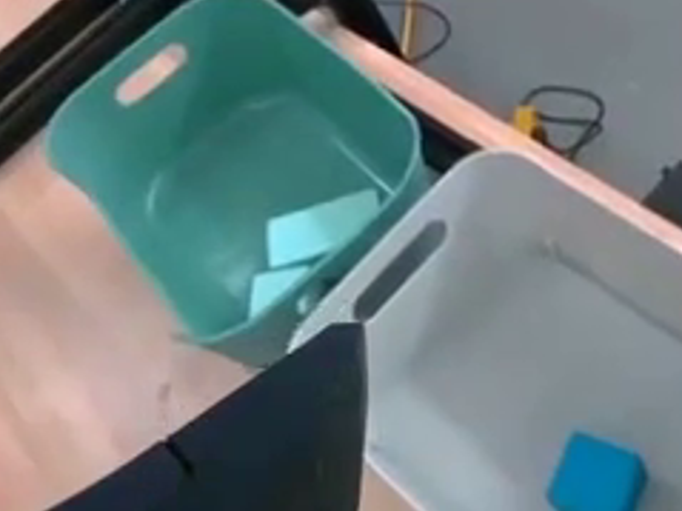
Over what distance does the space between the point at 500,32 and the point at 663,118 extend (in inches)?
16.27

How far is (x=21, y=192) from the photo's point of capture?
643 mm

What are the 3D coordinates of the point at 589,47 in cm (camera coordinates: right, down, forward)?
(47.6, -39.9, 170.9)

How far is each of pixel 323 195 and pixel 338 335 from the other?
0.426 meters

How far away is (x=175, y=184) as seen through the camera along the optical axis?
0.575m

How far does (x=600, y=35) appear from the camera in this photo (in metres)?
1.713

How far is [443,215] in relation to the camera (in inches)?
16.27

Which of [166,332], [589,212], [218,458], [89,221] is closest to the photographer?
[218,458]

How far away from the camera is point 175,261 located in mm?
536

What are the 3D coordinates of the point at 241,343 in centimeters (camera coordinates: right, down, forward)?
(-4.3, 3.9, 42.7)

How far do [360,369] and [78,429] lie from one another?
45.3 centimetres

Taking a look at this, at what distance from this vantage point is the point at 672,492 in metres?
0.378

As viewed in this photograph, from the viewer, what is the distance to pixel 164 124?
56.7 centimetres

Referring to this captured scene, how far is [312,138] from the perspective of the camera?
1.811 ft

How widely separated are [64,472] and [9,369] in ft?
0.277

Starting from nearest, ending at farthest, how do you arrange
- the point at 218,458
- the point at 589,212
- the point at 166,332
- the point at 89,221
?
1. the point at 218,458
2. the point at 589,212
3. the point at 166,332
4. the point at 89,221

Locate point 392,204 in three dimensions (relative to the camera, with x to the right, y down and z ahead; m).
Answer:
(0.024, -0.023, 0.411)

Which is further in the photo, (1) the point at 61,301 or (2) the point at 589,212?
(1) the point at 61,301

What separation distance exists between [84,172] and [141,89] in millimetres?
60

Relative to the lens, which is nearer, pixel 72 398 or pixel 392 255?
pixel 392 255

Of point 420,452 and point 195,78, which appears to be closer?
point 420,452

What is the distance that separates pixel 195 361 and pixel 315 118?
15.5 cm

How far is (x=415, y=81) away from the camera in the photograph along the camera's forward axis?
54.5 centimetres
